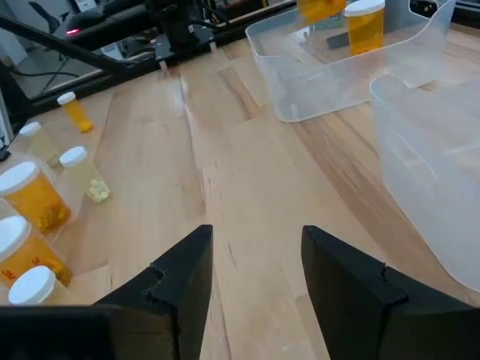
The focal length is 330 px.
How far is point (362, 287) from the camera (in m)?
0.068
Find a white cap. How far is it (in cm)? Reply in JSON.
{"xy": [0, 239], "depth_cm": 23.6}
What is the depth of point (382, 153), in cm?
23.9
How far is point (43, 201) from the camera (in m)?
0.328
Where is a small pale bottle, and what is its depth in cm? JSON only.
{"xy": [83, 173], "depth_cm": 33.2}
